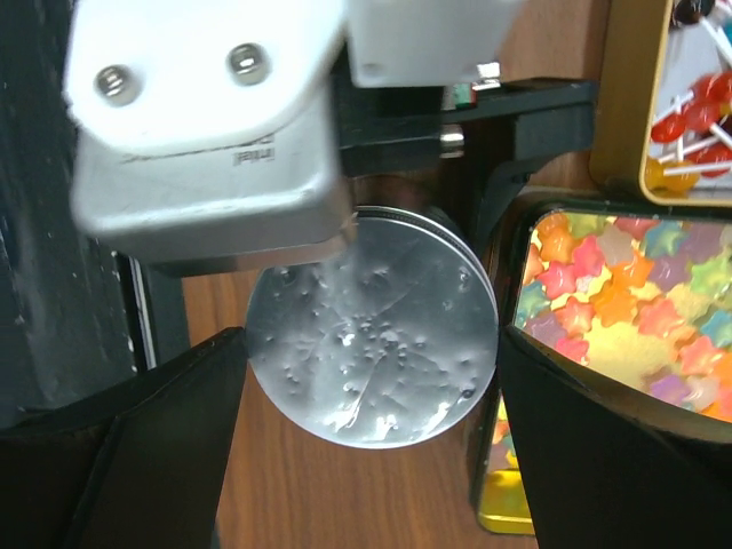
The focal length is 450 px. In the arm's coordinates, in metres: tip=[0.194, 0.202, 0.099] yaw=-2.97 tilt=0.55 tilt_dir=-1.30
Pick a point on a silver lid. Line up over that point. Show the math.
Silver lid: at (374, 340)
Going straight down, the gripper lands at: (370, 335)
Gap right in the picture ~ 0.001 m
Gap up in the picture ~ 0.000 m
Picture right, in the arm's axes = (cos(yaw), sin(yaw)) = (cos(-2.97), sin(-2.97)) = (-0.985, -0.171)
Picture up, in the arm's axes = (-sin(yaw), cos(yaw)) = (0.171, -0.985)
Move = gap right * picture right + gap up * picture up = 0.001 * (-0.985, -0.171) + 0.000 * (0.171, -0.985) = (-0.001, 0.000) m
New position = tip + move = (0.194, 0.202) + (-0.001, 0.000) = (0.193, 0.202) m
Length of the move = sqrt((-0.001)**2 + 0.000**2) = 0.001 m
Lined up to begin with (within 0.02 m)? 0.001 < 0.02, so yes
